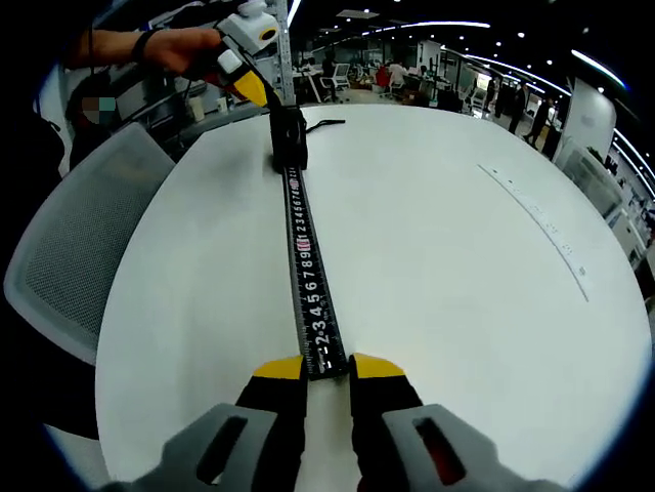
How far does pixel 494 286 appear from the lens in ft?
0.504

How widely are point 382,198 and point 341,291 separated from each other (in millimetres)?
125

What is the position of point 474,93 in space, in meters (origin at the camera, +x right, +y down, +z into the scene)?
(3.296, -3.639, 3.093)

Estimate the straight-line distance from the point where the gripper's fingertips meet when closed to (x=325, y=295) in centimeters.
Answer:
3.8

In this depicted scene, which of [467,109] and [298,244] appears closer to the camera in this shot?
[298,244]

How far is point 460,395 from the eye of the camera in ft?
0.339

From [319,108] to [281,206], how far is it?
49.3cm

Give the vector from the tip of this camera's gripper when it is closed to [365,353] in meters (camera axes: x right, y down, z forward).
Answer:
(0.019, 0.004, 0.005)

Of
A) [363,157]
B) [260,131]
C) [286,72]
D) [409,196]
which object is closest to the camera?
[409,196]

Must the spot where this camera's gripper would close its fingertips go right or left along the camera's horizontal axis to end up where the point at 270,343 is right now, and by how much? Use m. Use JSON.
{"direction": "left", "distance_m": 0.045}

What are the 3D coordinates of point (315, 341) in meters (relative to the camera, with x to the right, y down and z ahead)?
(-0.008, 0.051, 0.116)

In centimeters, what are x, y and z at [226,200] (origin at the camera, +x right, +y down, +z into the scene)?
(-13.1, -6.6, 24.6)

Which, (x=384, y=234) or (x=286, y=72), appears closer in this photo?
(x=384, y=234)

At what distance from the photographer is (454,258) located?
176 mm

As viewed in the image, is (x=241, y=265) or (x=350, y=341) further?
(x=241, y=265)

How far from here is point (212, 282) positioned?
168mm

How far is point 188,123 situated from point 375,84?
4.731 m

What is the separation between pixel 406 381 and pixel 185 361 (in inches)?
6.00

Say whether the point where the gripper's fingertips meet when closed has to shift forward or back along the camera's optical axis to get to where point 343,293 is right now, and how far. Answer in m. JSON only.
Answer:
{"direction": "forward", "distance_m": 0.034}

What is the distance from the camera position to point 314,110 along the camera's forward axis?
0.528 meters

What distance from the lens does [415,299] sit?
0.503 ft

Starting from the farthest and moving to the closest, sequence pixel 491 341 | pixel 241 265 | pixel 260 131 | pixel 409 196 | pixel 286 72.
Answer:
pixel 286 72, pixel 260 131, pixel 409 196, pixel 241 265, pixel 491 341

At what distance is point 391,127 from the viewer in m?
0.407

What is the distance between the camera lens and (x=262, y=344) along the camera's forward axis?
0.135 meters

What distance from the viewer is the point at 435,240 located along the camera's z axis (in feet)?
0.625

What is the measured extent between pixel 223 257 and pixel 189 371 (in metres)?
0.108

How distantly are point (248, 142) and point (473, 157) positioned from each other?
0.452m
